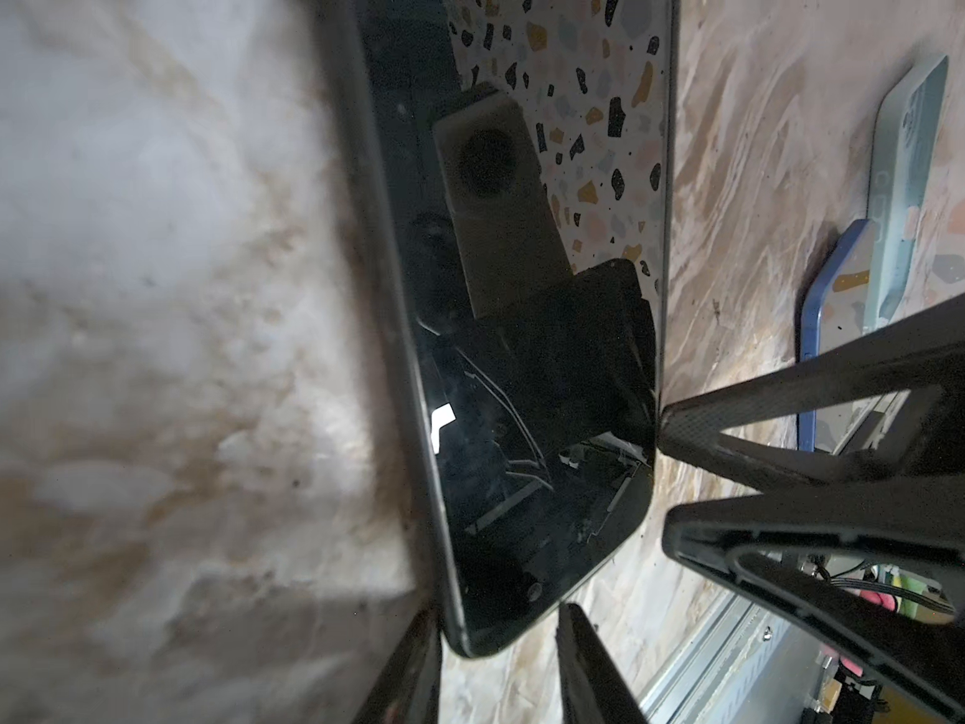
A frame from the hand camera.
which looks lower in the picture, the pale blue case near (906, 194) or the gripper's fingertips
the gripper's fingertips
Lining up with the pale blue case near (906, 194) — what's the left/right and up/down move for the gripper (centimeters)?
right 24.3 / up 7.4
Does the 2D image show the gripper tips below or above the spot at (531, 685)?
above
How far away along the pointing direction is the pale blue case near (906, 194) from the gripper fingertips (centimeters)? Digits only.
20.5
